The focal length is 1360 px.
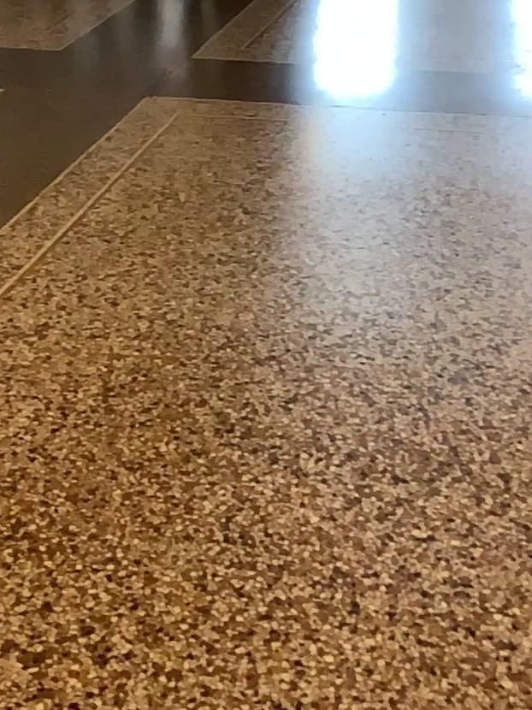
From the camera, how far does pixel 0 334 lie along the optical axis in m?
3.27

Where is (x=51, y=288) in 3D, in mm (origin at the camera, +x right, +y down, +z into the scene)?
(-543, -168, 3476)

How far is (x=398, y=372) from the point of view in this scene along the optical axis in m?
3.06

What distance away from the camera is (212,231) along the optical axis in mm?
3784

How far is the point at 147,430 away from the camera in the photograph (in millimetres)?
2870

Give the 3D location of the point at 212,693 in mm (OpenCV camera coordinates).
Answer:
(-82, 516, 2172)

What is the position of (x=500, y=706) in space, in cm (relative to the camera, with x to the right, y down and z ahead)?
(36, 53, 213)

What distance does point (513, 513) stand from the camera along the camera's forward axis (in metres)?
2.57

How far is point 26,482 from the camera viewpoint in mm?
2710

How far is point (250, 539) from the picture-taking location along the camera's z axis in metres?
2.53

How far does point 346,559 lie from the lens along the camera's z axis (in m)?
2.47

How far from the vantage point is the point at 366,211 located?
3.89 meters
